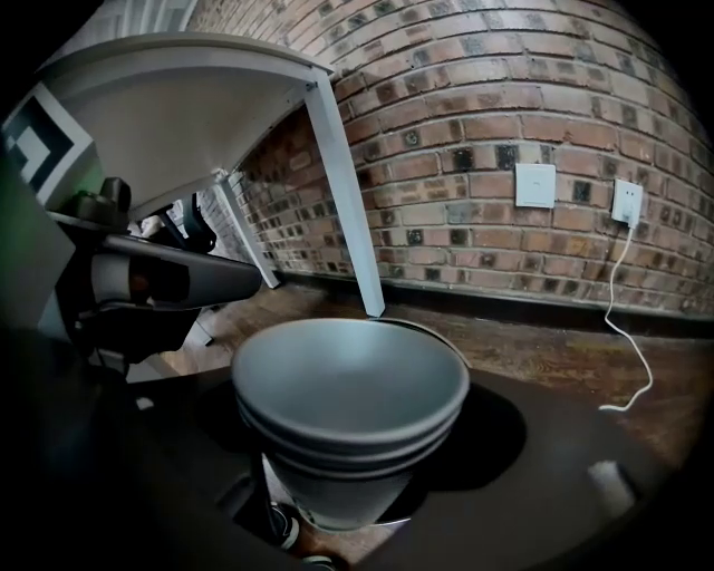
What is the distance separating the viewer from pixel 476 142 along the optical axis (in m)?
0.226

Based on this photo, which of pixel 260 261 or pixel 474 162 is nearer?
pixel 474 162

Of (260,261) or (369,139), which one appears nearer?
(369,139)

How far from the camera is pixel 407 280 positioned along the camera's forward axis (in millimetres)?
509

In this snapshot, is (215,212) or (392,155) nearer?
(392,155)

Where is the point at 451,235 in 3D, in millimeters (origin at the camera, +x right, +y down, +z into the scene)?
(228, -108, 364)

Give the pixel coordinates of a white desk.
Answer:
(189, 100)

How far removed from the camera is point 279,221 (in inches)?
26.70

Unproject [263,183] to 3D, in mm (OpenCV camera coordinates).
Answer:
(-380, -404, 592)

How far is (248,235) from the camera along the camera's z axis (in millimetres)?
758

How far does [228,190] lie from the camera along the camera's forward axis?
64.3cm

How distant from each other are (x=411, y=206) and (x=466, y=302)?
308 mm

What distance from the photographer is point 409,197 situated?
0.368m

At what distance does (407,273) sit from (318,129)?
1.443ft

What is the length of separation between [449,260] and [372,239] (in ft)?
0.737

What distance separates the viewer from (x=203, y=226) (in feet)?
3.283

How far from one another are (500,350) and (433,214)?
1.249 ft

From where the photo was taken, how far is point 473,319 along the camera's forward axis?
427mm
